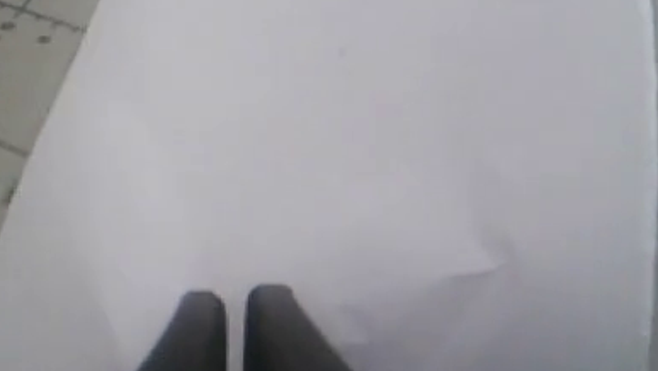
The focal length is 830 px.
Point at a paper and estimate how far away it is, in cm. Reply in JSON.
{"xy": [363, 80], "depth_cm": 15.5}
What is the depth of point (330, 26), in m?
0.16
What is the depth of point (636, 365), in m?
0.12
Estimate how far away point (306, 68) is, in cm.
15.8
